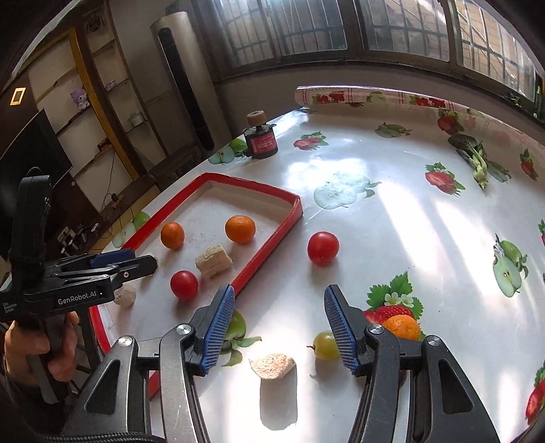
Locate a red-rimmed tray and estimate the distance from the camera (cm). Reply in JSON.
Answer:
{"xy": [269, 252], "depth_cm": 22.4}

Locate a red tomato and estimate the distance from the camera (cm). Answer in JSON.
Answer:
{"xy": [184, 285], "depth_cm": 20.3}

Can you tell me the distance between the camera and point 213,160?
1.335 ft

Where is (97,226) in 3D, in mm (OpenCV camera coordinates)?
(-1606, -76, 1354)

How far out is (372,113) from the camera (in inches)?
17.08

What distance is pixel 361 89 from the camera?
0.383m

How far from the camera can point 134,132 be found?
1434 mm

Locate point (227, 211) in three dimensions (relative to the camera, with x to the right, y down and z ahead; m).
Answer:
(-0.075, -0.034, 0.303)

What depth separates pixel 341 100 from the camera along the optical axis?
0.421 m

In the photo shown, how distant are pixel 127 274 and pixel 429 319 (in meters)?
0.273

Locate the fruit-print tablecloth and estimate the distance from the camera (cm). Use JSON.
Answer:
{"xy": [409, 222], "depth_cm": 22.0}

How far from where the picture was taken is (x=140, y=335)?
19.3 centimetres

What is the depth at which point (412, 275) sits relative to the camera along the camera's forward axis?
17.8 cm

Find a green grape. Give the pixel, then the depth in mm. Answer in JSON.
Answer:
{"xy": [325, 346], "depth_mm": 142}

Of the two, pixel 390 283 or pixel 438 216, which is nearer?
pixel 390 283

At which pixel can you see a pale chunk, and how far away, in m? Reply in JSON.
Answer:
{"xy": [273, 365], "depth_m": 0.132}

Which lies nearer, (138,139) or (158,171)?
(158,171)

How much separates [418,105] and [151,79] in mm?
2045

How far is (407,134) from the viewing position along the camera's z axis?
1.200 ft

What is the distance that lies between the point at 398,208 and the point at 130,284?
1.272ft

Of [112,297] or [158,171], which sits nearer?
[112,297]

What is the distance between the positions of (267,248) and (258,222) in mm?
69
